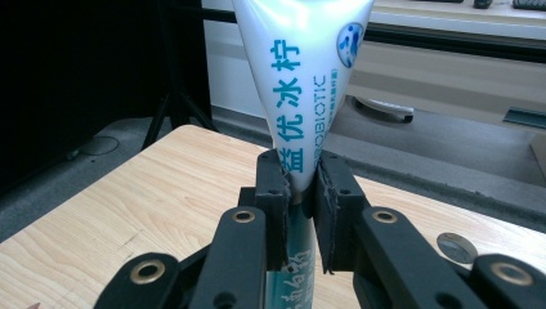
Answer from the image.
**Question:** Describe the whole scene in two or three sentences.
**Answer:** A black gripper is closed around a white tube printed with teal Chinese characters, holding it upright over a light wood-look table. A round grey disc lies on the table to the right. Behind the table there is a grey floor, a dark area on the left and pale furniture or wall panels.

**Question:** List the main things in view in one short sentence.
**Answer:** There is a white tube with teal lettering, a black gripper, a light tabletop and a small round grey disc.

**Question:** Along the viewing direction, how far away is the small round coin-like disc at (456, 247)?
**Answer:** 37.9 centimetres

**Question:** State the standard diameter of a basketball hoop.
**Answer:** 18 inches, about 46 cm.

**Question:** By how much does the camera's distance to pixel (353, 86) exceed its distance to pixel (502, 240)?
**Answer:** 100.2 centimetres

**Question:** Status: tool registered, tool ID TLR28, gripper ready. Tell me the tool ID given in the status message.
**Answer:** The tool ID is TLR28.

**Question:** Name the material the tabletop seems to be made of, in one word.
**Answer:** Wood

